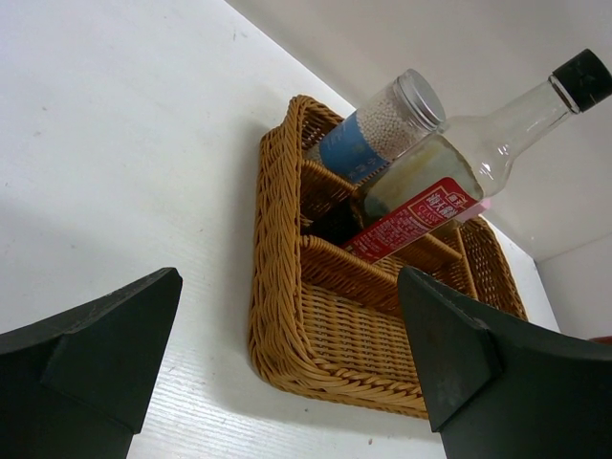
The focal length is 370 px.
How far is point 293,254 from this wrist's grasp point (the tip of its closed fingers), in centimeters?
11.3

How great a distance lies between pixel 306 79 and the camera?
0.548 meters

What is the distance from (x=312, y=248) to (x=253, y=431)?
134mm

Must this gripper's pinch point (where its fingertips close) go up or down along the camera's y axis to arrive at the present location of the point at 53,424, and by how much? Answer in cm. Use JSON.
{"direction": "down", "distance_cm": 2.3}

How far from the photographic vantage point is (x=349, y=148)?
1.141 feet

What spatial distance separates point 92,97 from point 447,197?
0.933ft

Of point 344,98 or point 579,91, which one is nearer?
point 579,91

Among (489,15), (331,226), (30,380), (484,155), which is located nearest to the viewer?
(30,380)

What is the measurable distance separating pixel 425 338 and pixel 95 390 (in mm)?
94

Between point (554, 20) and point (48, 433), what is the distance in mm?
690

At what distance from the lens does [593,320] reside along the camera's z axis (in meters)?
0.771

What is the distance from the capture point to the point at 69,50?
30.2 centimetres

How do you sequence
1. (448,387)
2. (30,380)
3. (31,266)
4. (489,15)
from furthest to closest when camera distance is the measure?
1. (489,15)
2. (31,266)
3. (448,387)
4. (30,380)

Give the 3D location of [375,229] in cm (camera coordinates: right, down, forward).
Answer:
(6.1, -0.5, 29.7)

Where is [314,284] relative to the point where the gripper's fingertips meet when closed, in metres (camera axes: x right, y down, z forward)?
(0.018, 0.028, 0.187)

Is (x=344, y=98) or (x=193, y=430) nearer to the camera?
(x=193, y=430)

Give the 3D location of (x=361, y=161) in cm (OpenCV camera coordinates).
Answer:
(5.9, -6.9, 35.1)

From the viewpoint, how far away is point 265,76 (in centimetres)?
47.9

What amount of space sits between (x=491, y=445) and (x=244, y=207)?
0.291m

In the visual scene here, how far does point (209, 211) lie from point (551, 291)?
0.877 m

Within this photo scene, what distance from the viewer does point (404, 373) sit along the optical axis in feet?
1.190

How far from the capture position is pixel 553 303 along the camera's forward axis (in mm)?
849

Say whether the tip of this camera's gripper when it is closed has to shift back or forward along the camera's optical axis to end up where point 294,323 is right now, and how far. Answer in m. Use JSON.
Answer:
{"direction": "forward", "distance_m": 0.085}

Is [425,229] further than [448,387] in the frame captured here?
Yes

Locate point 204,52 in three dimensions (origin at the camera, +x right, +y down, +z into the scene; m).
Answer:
(-0.107, -0.207, 0.419)

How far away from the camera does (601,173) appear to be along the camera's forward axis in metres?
0.699

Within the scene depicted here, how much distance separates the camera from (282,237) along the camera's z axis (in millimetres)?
273
